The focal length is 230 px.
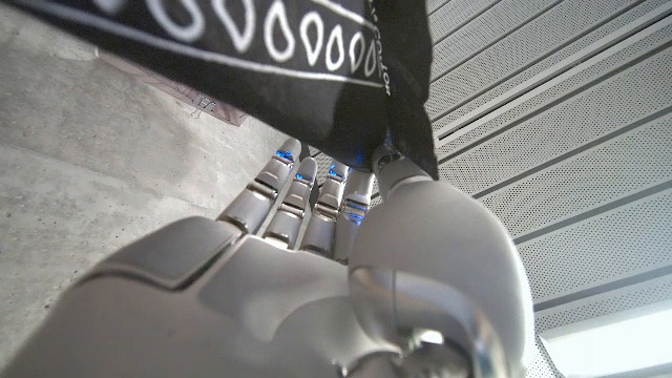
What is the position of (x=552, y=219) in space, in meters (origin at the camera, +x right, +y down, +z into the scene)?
(0.731, 0.072, 0.802)

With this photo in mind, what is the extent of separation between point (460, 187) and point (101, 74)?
1.193 m

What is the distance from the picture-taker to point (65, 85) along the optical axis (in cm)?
49.8

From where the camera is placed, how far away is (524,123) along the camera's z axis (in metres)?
0.933

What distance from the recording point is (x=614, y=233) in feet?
2.352

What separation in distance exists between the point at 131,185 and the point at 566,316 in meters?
1.246

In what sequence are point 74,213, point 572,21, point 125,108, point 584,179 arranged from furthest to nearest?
1. point 572,21
2. point 584,179
3. point 125,108
4. point 74,213

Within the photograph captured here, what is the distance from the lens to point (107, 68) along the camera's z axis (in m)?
0.593

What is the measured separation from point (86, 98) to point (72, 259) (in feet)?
1.137

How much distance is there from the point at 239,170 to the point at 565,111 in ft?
4.076

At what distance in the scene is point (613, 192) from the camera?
2.444ft

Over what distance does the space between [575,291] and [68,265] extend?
1248mm

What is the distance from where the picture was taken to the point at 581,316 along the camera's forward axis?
2.310 ft

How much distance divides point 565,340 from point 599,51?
0.973m

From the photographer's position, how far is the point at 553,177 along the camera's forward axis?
83.3 cm

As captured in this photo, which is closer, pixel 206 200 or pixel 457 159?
pixel 206 200

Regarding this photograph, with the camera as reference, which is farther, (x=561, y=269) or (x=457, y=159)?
(x=457, y=159)

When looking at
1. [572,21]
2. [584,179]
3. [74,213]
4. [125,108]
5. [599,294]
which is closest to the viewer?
[74,213]

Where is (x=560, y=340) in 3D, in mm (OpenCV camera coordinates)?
(672, 406, 714)

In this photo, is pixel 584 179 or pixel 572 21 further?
pixel 572 21

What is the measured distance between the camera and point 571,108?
2.851ft

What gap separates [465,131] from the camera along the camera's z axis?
1035 mm

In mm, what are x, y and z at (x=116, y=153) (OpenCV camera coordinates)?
(-512, -92, 532)
